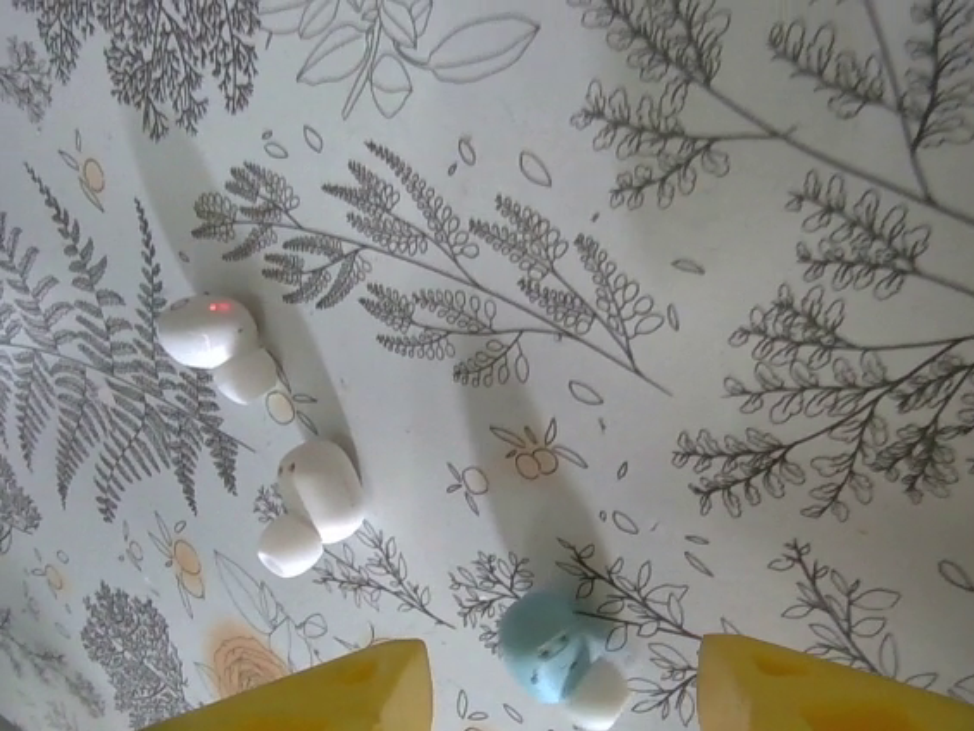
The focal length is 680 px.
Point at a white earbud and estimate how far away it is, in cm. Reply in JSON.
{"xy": [209, 331], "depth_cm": 13.6}
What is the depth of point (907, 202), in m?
0.09
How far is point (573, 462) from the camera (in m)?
0.12
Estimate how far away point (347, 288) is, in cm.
13.2
